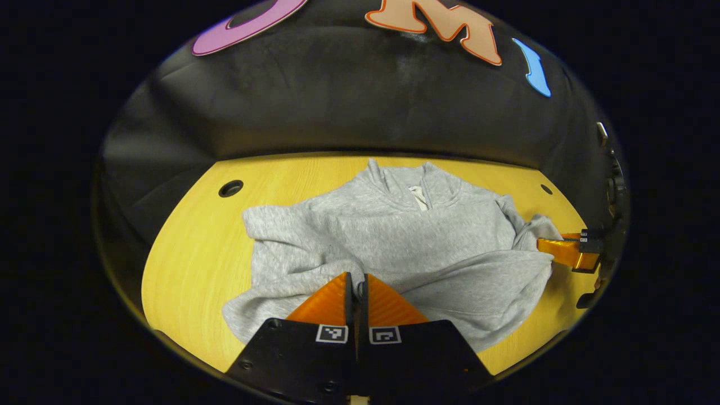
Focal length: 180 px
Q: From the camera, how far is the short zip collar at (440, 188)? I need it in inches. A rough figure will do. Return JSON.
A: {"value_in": 10}
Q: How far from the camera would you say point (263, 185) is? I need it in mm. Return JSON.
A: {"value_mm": 273}
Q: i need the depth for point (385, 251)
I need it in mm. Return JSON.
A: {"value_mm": 182}
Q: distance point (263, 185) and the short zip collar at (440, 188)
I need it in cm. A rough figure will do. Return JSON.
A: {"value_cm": 29}
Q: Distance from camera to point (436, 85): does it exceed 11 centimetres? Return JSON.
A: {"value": true}
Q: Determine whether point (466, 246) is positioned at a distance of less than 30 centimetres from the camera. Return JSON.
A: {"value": true}
